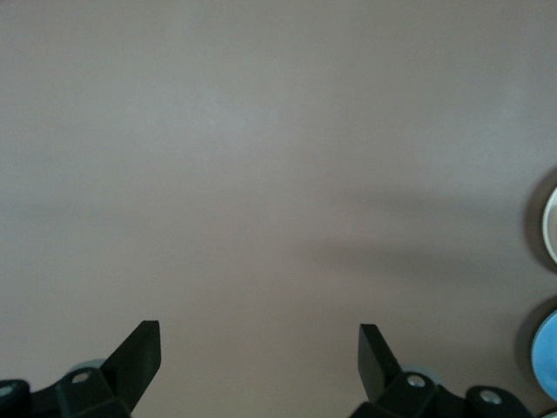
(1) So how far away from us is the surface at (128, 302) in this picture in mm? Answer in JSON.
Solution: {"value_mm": 607}
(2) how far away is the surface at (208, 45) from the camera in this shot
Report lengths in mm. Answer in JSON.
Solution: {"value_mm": 526}
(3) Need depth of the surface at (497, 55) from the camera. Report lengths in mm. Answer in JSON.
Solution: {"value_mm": 494}
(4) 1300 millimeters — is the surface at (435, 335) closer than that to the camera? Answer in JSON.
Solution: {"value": true}
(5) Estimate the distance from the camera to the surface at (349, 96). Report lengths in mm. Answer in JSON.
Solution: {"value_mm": 520}
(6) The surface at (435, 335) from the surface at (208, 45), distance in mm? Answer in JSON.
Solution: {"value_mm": 604}
